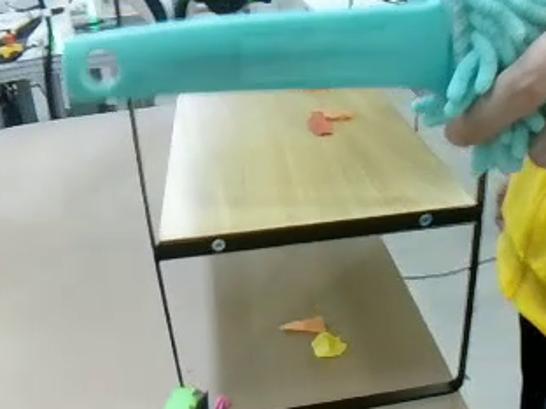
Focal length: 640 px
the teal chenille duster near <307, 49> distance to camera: 22.9 centimetres.
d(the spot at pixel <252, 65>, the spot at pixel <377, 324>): 33.8 centimetres.
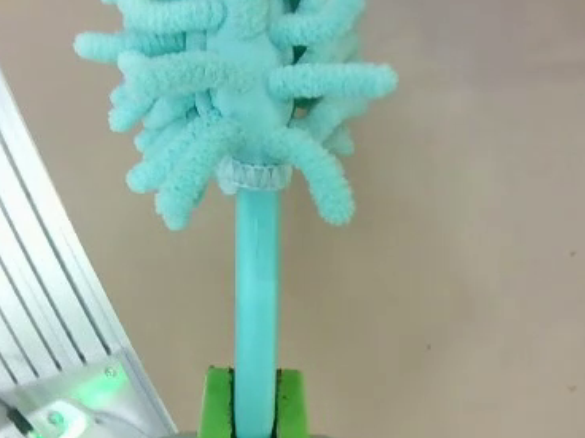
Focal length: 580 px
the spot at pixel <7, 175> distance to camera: 45.3 centimetres.
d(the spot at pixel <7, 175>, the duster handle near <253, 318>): 40.5 centimetres.
